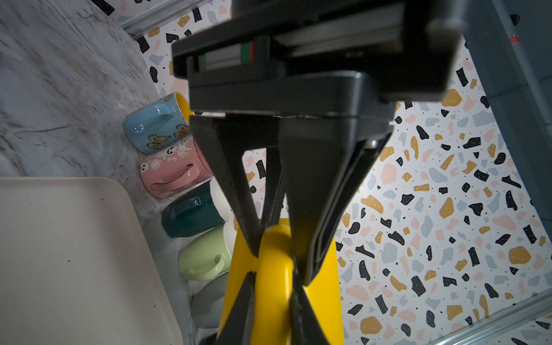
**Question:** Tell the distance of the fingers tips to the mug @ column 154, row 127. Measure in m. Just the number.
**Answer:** 0.369

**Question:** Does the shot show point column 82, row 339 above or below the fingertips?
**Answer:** below

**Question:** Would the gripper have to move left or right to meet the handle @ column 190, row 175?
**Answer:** left

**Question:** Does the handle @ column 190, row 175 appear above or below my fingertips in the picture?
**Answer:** above

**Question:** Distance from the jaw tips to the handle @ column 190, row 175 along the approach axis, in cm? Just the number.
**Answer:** 22.6

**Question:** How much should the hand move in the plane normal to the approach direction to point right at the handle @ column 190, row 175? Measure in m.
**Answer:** left: 0.132, down: 0.065

